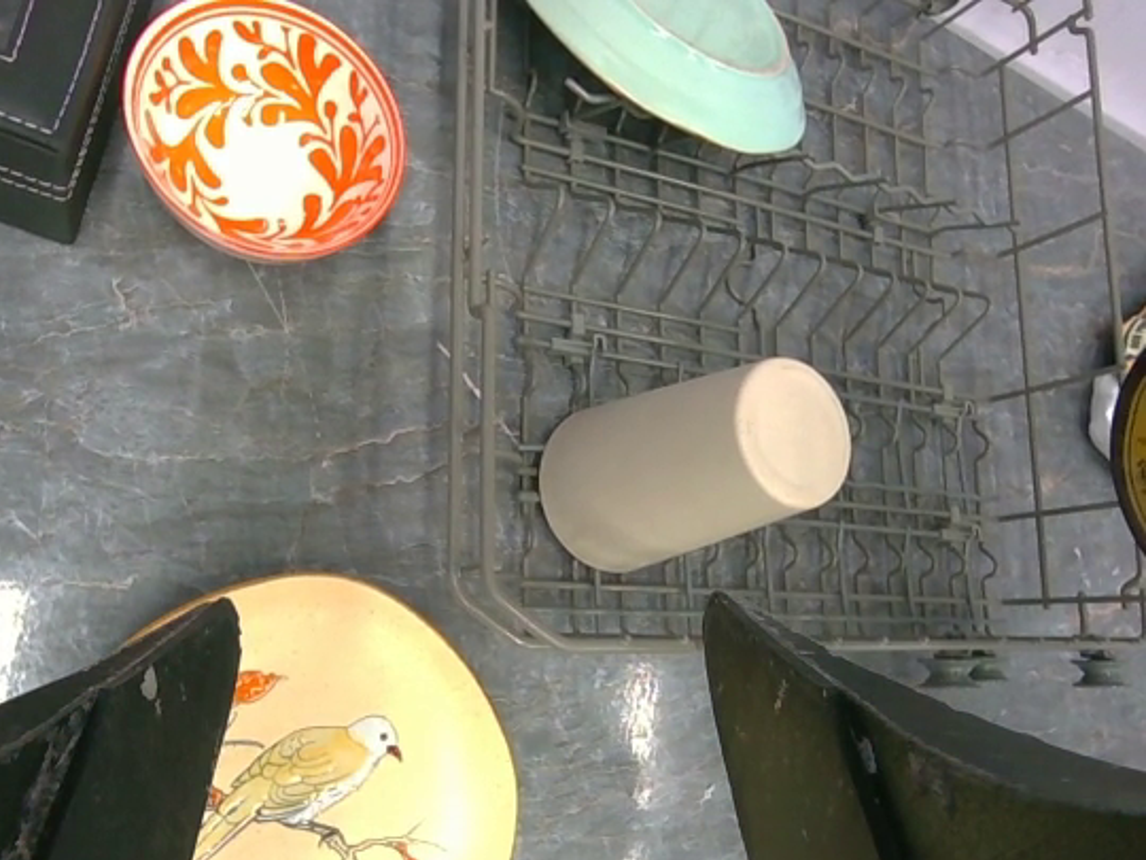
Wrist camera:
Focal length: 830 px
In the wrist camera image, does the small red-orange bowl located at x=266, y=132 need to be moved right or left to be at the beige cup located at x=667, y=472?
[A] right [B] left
A
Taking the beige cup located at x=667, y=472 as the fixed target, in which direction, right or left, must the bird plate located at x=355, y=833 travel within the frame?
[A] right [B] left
A
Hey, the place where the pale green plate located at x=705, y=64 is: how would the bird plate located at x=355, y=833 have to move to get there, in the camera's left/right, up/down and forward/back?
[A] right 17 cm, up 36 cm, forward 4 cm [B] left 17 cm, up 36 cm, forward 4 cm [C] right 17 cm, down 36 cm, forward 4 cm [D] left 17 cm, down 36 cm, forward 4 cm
A
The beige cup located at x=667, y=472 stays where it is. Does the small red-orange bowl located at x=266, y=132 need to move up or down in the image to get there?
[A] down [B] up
A
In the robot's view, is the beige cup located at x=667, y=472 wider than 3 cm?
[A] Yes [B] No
A
